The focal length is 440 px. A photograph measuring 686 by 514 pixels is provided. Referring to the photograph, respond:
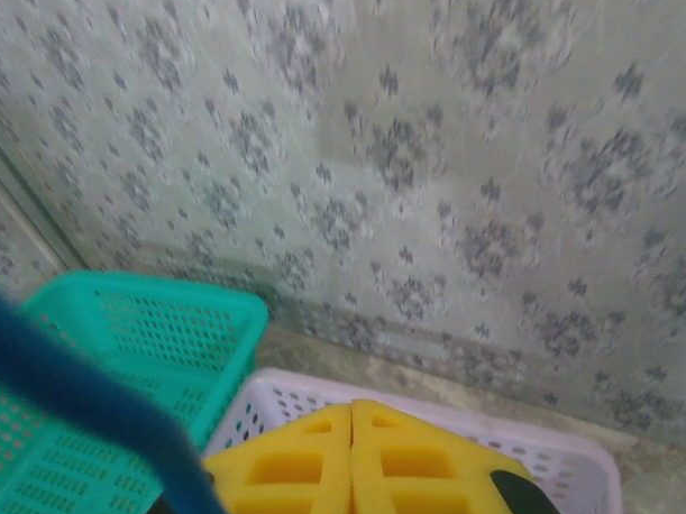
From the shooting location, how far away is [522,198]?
0.253 meters

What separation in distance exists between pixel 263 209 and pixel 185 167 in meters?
0.080

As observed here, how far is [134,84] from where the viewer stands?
342 mm

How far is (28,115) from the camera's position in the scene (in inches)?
17.44

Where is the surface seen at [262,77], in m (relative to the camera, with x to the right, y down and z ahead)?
(-0.052, -0.116, 0.283)

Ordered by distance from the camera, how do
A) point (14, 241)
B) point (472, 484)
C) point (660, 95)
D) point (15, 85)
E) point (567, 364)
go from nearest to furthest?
point (472, 484) → point (660, 95) → point (567, 364) → point (15, 85) → point (14, 241)

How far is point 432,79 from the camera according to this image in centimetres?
23.3

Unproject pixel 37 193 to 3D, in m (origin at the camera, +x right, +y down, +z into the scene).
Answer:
(-0.373, -0.078, 0.533)

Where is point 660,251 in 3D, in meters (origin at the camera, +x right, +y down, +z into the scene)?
(0.174, -0.003, 0.236)

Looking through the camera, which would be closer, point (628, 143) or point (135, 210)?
point (628, 143)

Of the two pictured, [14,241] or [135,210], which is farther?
[14,241]

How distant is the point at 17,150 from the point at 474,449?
1.990 ft

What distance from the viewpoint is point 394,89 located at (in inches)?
9.70

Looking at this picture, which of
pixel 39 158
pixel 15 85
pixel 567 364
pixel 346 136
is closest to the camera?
pixel 346 136

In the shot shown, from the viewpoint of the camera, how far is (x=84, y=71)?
14.14 inches

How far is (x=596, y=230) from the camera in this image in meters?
0.245

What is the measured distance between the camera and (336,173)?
30.6cm

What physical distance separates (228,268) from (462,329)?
0.244 m

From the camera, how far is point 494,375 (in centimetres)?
37.0

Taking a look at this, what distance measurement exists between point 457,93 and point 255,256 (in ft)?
0.827

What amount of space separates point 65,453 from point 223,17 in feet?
1.335

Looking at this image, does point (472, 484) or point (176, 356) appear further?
point (176, 356)

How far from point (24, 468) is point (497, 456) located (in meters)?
0.493
